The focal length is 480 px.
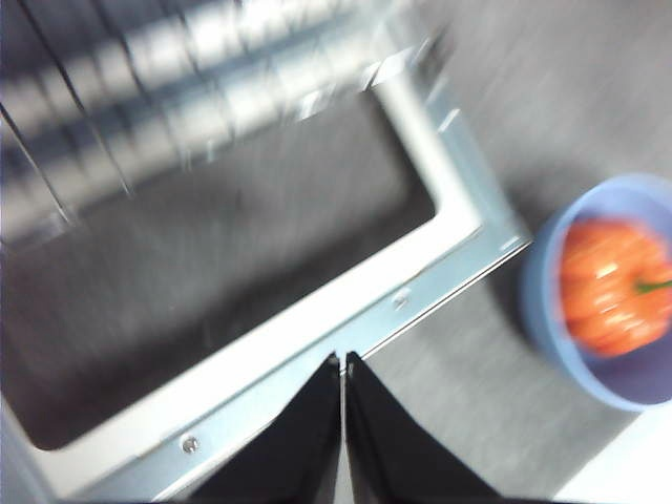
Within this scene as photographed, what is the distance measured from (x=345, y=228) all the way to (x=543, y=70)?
0.20 meters

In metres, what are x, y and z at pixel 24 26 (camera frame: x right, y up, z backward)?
(-0.144, 0.102, -0.214)

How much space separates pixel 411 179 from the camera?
0.997 feet

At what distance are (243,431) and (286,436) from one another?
0.15m

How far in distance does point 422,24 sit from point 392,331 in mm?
206

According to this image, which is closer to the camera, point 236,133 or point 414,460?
point 414,460

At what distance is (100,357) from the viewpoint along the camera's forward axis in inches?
9.35

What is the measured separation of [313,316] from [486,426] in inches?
5.87

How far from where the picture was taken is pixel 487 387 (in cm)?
30.7

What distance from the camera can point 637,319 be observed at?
285 mm

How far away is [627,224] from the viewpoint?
294 millimetres

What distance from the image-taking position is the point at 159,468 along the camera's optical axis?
0.20 m

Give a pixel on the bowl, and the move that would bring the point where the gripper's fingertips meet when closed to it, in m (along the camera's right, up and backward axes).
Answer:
[546, 314], offset (0.113, -0.005, -0.146)

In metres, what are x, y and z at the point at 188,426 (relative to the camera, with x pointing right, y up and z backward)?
(-0.068, -0.077, -0.211)

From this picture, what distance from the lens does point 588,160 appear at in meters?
0.35

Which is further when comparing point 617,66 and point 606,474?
point 617,66

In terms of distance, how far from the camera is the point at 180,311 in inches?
9.88

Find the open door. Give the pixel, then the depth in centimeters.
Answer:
(316, 314), 23.4 centimeters
